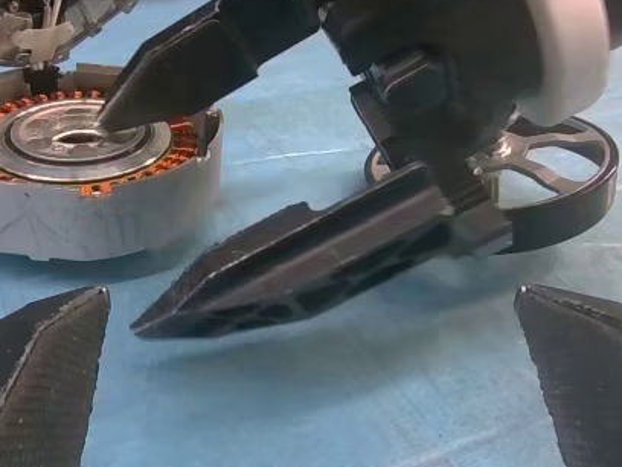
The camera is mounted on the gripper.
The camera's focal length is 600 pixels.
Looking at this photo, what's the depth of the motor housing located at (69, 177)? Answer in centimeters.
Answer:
Depth: 16.7 centimeters.
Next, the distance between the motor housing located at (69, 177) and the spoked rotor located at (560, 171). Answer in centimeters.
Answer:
They're about 15.7 centimeters apart.
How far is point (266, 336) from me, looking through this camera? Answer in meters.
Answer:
0.164 meters from the camera.
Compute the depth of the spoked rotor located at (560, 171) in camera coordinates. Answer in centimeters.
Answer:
I'd say 20.8 centimeters.
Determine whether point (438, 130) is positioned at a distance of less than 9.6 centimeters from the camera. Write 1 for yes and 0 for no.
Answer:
0
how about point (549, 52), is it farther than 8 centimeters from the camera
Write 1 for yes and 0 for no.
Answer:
1
